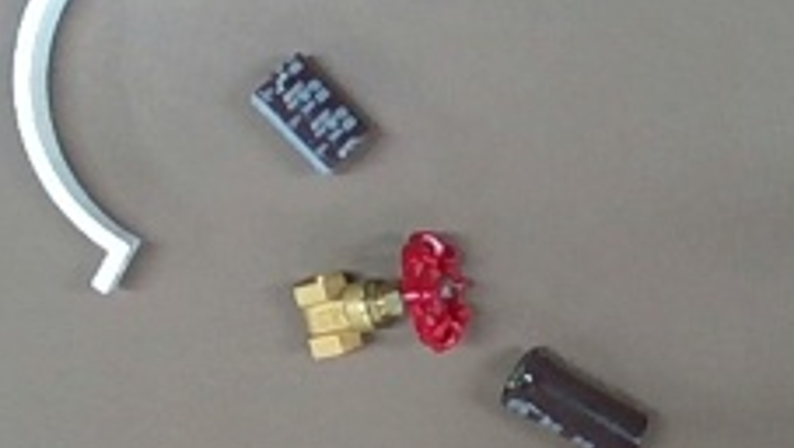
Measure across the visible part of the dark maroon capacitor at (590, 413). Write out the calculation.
Physical size ≈ 6.3 cm
Edge pixels: (514, 372), (640, 441)
Apparent size = √((640 - 514)² + (441 - 372)²) = 144 px
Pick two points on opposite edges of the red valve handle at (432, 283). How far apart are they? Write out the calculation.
Physical size ≈ 5.0 cm
Edge pixels: (413, 236), (456, 343)
Apparent size = √((456 - 413)² + (343 - 236)²) = 115 px
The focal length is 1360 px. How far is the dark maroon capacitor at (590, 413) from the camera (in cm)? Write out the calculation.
Depth = focal length × physical size / apparent size = 1360 × 6.3 / 144 = 59.5 cm
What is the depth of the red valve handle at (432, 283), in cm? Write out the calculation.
Depth = focal length × physical size / apparent size = 1360 × 5.0 / 115 = 59.1 cm
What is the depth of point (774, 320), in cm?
61.1
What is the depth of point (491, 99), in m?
0.60
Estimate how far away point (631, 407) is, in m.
0.61
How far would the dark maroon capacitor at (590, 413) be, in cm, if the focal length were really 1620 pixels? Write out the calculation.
Depth = focal length × physical size / apparent size = 1620 × 6.3 / 144 = 70.9 cm
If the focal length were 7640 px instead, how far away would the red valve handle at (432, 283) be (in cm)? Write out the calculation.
Depth = focal length × physical size / apparent size = 7640 × 5.0 / 115 = 332.2 cm
